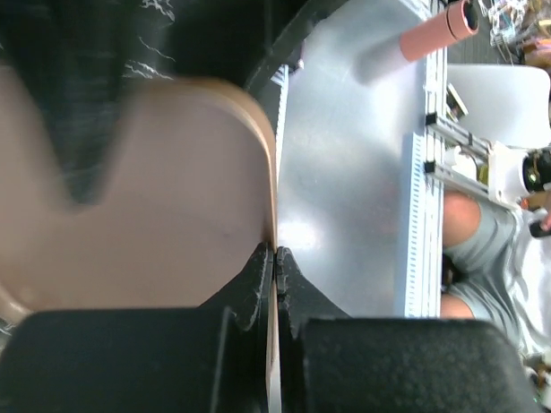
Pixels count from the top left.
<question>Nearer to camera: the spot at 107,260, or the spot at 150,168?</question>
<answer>spot at 150,168</answer>
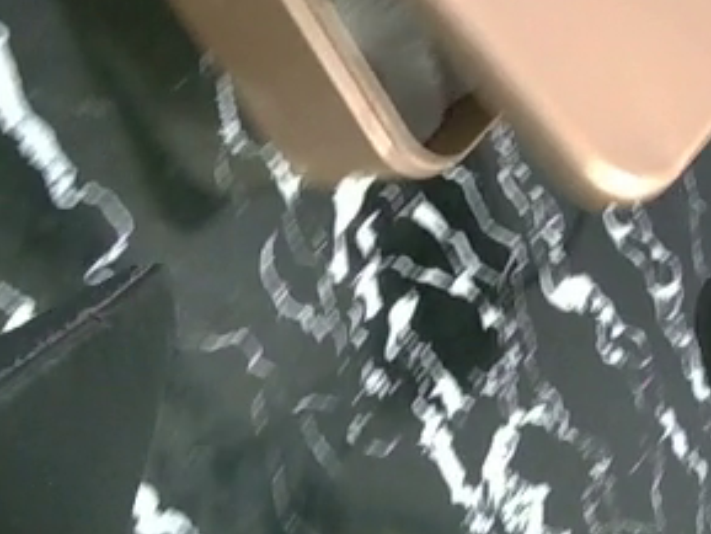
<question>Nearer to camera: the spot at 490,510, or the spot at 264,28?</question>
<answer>spot at 264,28</answer>
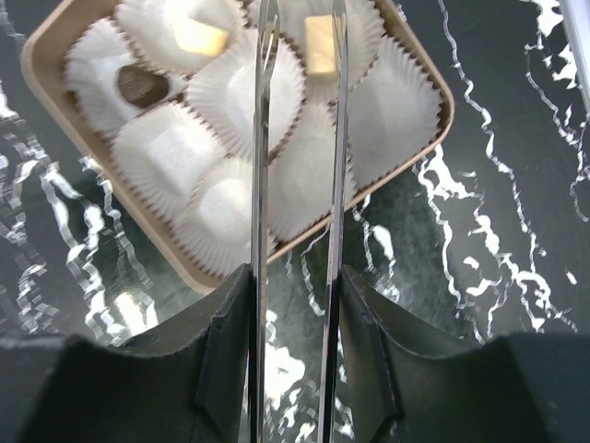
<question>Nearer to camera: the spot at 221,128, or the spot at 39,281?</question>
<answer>spot at 221,128</answer>
